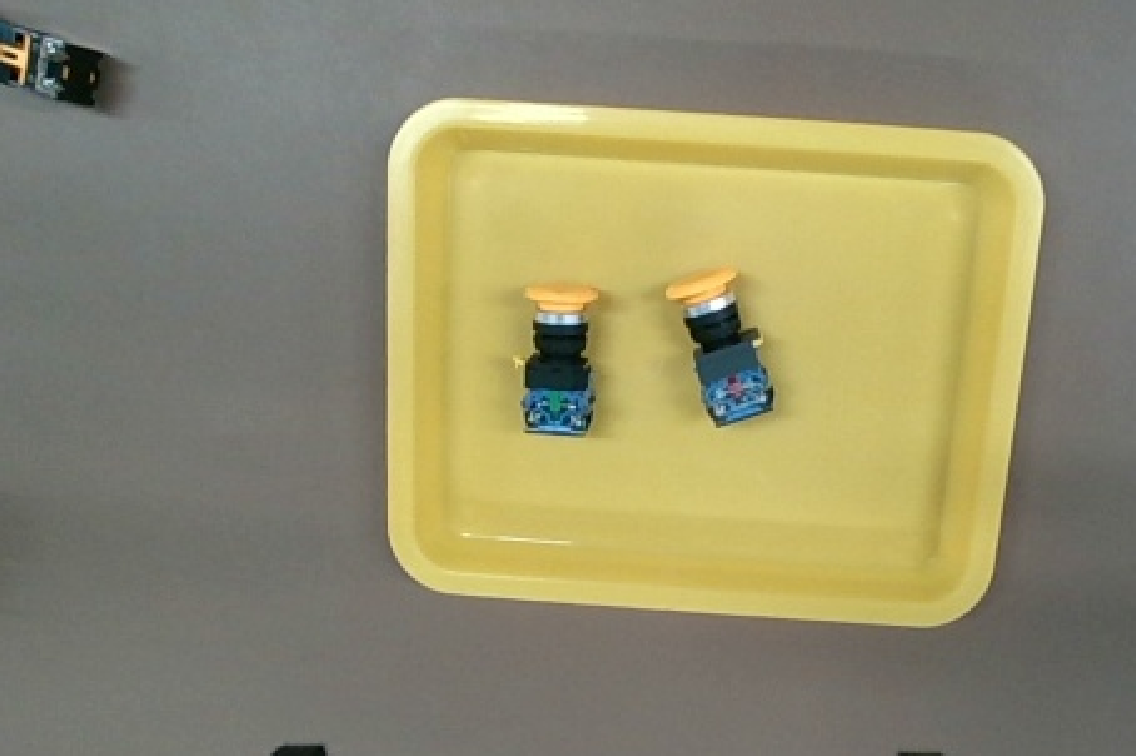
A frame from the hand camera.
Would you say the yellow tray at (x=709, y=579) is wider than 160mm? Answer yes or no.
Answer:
Yes
